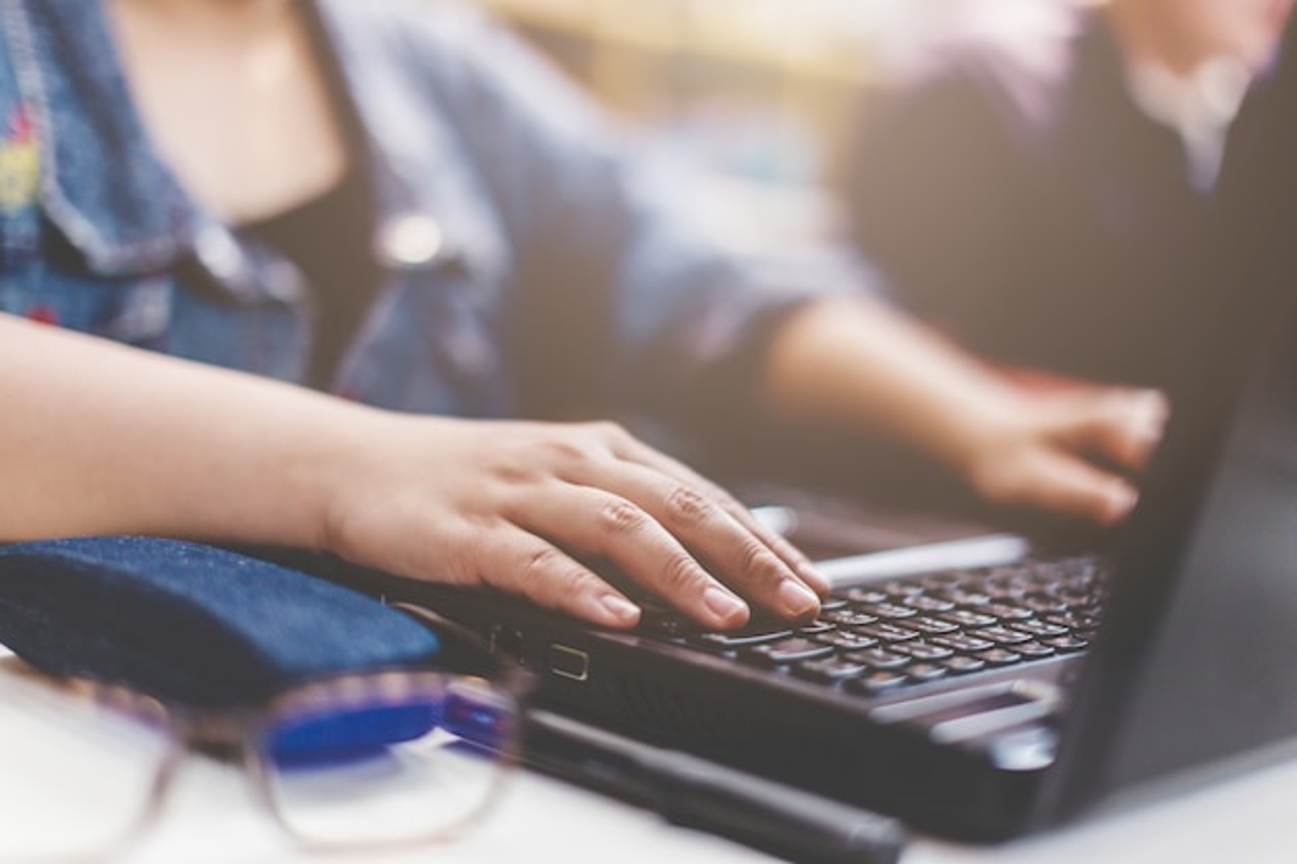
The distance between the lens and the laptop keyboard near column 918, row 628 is 29 inches.
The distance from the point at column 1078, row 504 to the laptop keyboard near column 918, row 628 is 15 inches.
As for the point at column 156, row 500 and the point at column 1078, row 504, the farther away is the point at column 1078, row 504.
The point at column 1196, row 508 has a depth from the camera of 24 inches.
